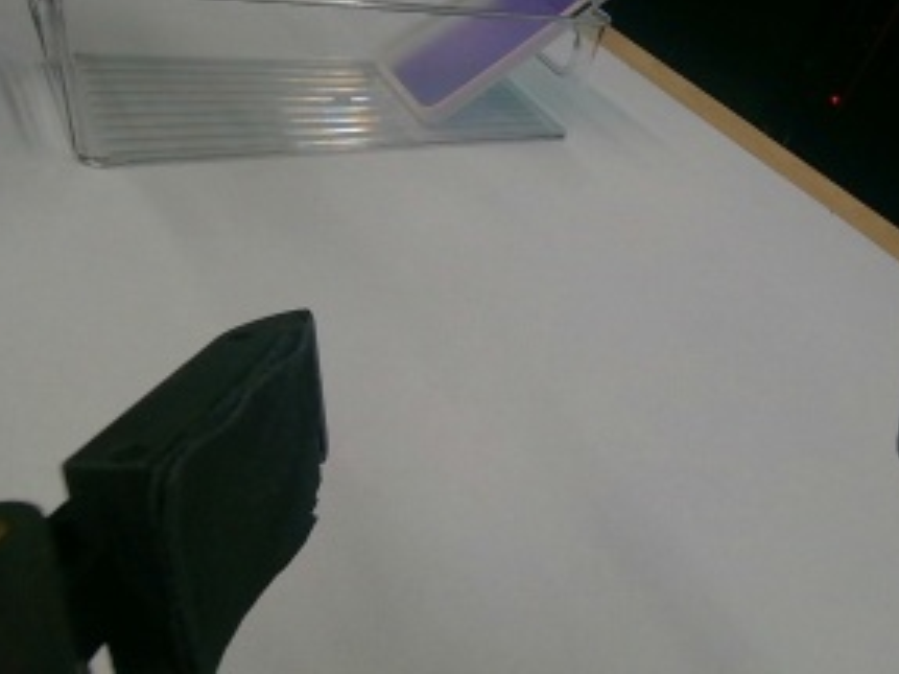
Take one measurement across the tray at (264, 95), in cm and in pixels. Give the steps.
True span ≈ 25.4 cm
Opposite edges: (39, 43), (596, 43)
Apparent span = 596 - 39 = 557 px
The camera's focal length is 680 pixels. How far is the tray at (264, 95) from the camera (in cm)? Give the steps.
Depth = focal length · true span / apparent span = 680 · 25.4 / 557 = 31.0 cm
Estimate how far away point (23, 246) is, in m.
0.228
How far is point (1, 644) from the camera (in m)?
0.047
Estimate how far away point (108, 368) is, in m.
0.203
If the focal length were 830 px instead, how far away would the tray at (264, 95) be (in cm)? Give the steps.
Depth = focal length · true span / apparent span = 830 · 25.4 / 557 = 37.8 cm
